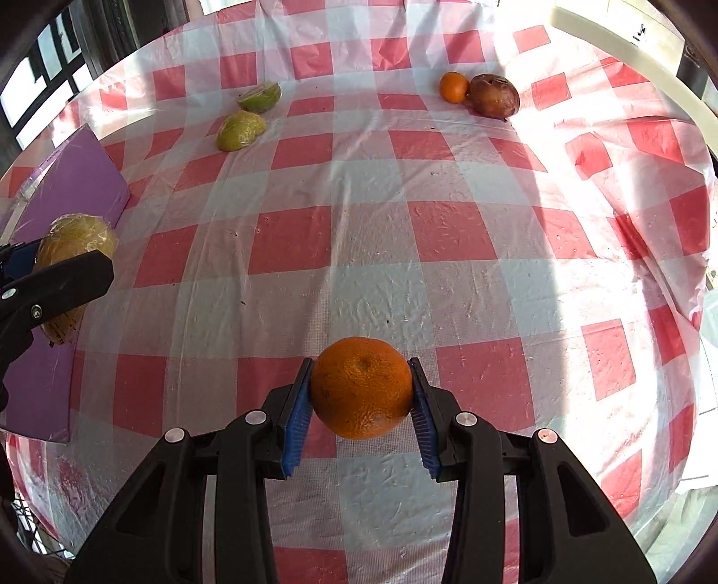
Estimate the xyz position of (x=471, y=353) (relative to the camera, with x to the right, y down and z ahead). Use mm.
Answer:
(63, 31, 147)

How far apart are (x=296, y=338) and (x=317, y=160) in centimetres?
16.4

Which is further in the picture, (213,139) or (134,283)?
(213,139)

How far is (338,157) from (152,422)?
0.844ft

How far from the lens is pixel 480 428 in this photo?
7.1 cm

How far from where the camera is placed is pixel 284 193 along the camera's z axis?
0.207 meters

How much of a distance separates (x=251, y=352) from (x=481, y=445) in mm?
130

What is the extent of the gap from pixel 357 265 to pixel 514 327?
0.107m

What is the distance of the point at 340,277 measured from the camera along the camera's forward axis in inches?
6.69

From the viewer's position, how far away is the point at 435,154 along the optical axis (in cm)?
22.8

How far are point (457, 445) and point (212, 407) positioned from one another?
0.134 meters

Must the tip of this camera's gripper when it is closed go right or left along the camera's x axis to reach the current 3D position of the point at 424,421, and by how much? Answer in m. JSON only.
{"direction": "right", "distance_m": 0.020}

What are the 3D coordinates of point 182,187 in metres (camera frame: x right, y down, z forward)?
(-0.183, -0.114, 0.225)

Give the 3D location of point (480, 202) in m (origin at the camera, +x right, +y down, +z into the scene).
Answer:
(0.097, -0.077, 0.199)

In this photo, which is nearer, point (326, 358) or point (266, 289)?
point (326, 358)

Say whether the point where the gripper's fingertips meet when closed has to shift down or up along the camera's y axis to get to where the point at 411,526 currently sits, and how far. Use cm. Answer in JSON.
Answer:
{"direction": "down", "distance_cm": 8.2}

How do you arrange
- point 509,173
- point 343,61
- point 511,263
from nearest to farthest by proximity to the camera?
point 511,263
point 509,173
point 343,61

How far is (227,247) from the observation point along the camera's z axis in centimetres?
18.5

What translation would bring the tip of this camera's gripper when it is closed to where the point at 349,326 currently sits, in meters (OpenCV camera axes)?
(-0.007, -0.021, 0.027)

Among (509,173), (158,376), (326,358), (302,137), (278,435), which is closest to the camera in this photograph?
(278,435)

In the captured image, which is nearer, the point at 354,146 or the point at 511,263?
the point at 511,263

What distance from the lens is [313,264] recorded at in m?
0.175

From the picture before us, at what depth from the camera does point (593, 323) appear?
15.0cm

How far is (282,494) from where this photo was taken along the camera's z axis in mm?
115

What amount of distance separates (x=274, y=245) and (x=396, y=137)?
167 millimetres

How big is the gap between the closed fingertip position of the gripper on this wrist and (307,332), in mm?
44

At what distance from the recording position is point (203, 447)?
6.8cm
